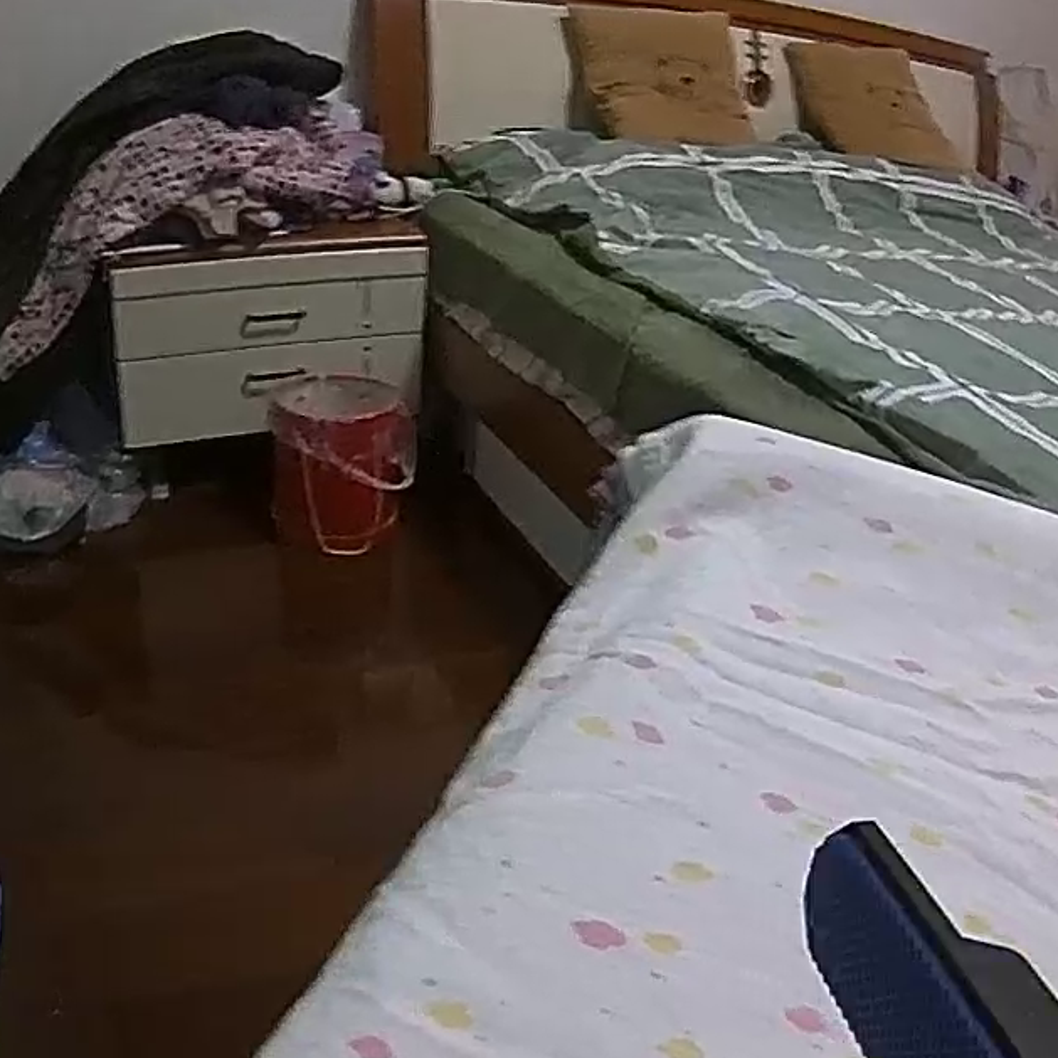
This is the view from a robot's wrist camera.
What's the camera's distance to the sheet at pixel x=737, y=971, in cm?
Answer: ~20.6 centimetres
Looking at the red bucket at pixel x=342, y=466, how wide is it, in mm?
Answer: ~236 millimetres
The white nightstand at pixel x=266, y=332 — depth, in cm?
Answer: ~185.3 centimetres
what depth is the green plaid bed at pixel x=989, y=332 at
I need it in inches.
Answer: ~52.9 inches
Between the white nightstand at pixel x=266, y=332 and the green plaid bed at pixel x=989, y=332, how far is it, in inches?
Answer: ~48.9 inches
